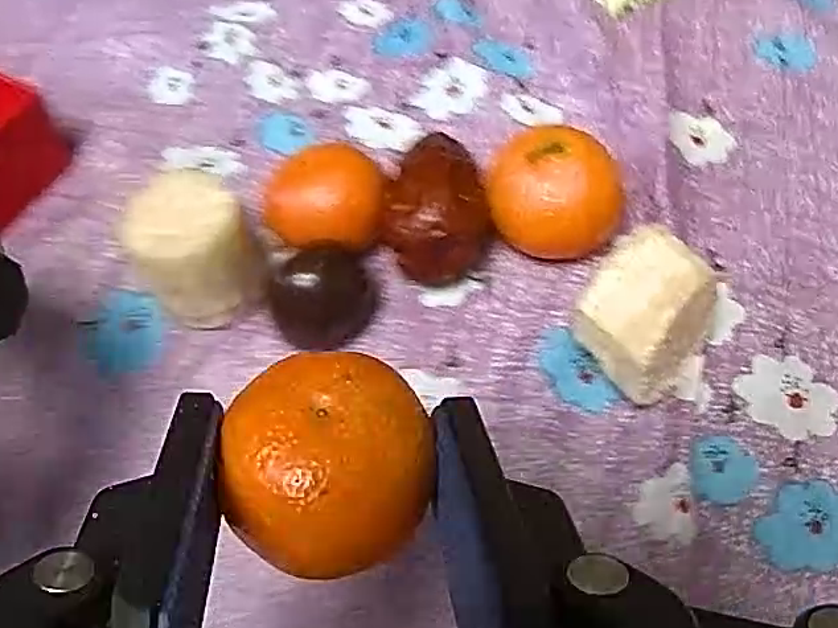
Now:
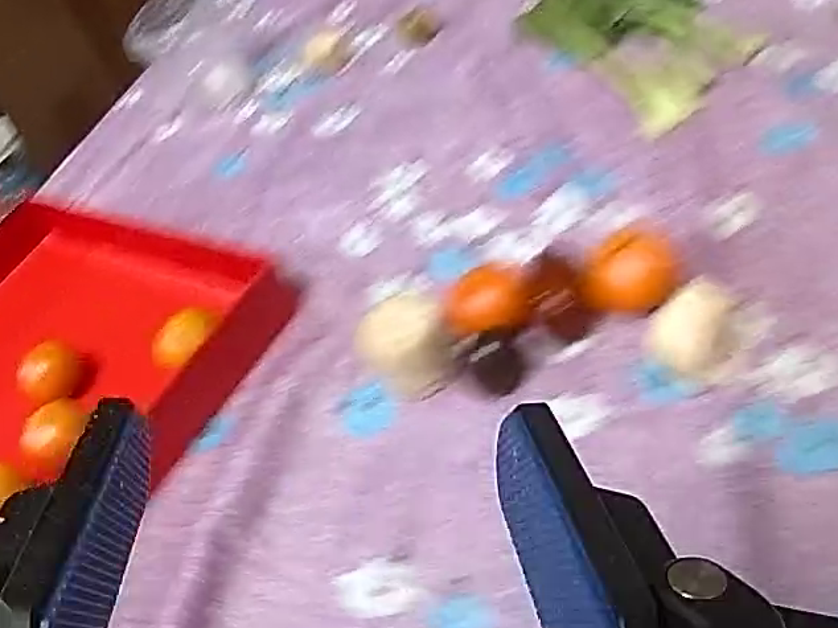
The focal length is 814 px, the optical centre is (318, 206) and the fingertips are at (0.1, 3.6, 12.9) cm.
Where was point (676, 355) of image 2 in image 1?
[610, 336]
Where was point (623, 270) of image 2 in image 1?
[538, 188]
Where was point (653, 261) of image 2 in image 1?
[585, 182]
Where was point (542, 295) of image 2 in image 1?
[408, 205]
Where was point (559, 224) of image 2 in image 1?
[449, 105]
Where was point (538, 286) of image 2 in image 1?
[404, 190]
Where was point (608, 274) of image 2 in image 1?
[516, 190]
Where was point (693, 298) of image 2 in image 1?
[639, 251]
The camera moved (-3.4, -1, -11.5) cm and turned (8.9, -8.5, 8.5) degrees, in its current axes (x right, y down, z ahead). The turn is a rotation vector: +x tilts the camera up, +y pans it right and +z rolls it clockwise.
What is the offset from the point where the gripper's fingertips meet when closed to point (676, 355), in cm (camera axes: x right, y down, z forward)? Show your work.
In image 1: (610, 336)
Lens distortion: too large to triangulate
Estimated depth ≈ 26.5 cm
Right of the camera ≈ 12.7 cm
Down from the camera ≈ 5.3 cm
Offset = (right, down, depth) - fingertips = (12.7, 5.3, 26.5) - (0.1, 3.6, 12.9) = (12.6, 1.7, 13.6) cm
Would the fingertips close on that exact spot? no
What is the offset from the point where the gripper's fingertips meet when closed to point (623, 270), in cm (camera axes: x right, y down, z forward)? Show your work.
In image 1: (538, 188)
Lens distortion: too large to triangulate
Estimated depth ≈ 30.0 cm
Right of the camera ≈ 11.9 cm
Down from the camera ≈ 2.5 cm
Offset = (right, down, depth) - fingertips = (11.9, 2.5, 30.0) - (0.1, 3.6, 12.9) = (11.8, -1.1, 17.1) cm
Would the fingertips close on that exact spot? no
